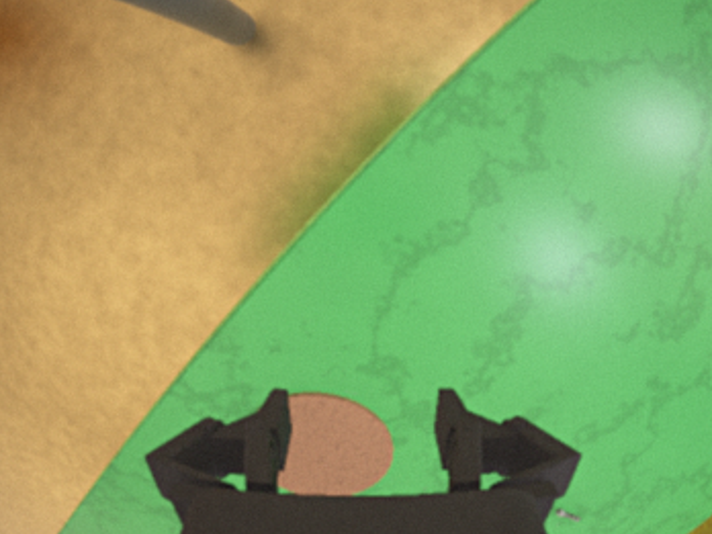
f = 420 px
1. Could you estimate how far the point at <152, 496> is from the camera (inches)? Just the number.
12.0
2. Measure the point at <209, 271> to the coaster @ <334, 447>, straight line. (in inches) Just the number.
36.9
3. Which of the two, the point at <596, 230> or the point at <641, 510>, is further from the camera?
point at <641, 510>
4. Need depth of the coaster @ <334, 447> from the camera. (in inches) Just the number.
10.4
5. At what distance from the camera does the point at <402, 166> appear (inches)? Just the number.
8.0
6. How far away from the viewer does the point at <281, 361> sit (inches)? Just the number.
9.6
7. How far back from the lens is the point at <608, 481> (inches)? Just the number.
11.3
